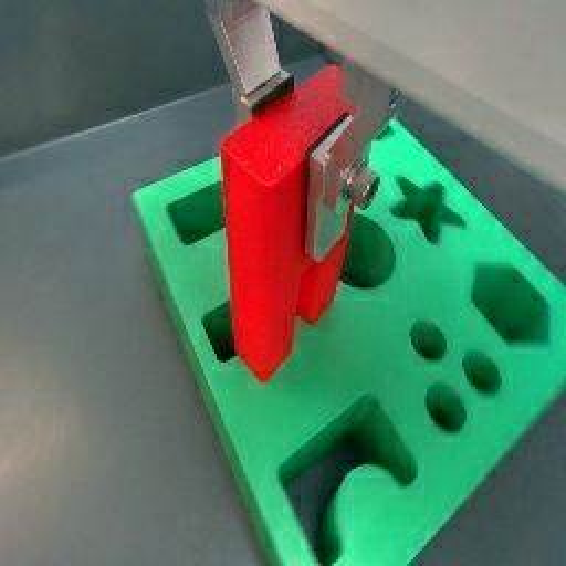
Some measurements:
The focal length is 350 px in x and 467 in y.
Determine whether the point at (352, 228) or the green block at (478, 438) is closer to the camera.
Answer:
It looks like the green block at (478, 438) is nearer.
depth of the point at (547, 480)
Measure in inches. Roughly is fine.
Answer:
I'd estimate 9 inches.
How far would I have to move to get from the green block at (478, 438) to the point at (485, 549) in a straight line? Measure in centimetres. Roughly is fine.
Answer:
Looks like 6 centimetres.
